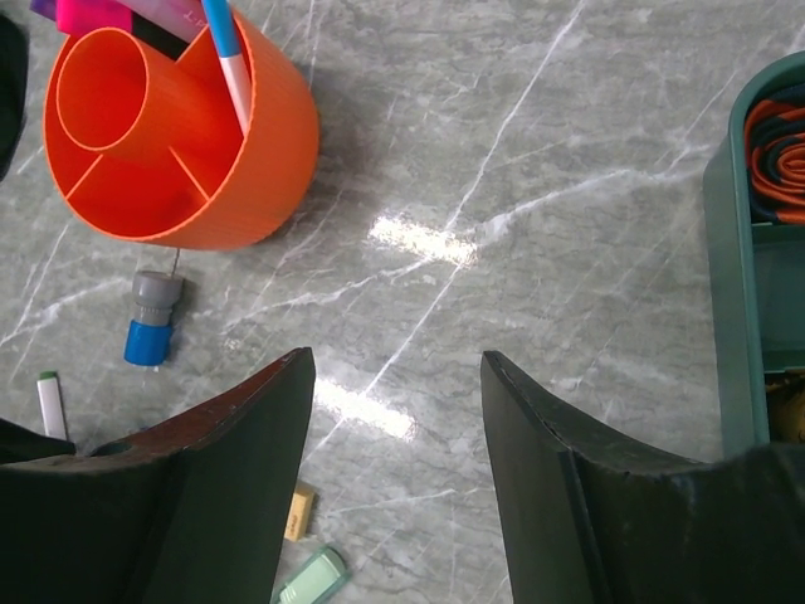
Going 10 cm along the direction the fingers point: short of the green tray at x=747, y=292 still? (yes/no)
no
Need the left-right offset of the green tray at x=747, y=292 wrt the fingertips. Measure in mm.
right: 137
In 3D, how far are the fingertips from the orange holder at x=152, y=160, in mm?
202
